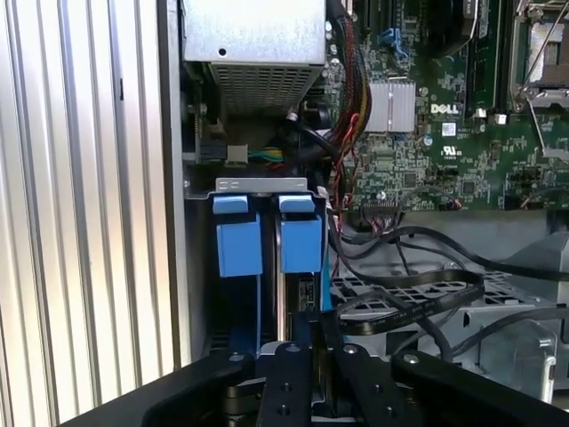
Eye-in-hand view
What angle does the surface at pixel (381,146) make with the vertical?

88°

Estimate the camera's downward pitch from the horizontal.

81°

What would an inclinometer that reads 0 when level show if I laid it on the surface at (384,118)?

10°

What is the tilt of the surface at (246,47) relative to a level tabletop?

3°

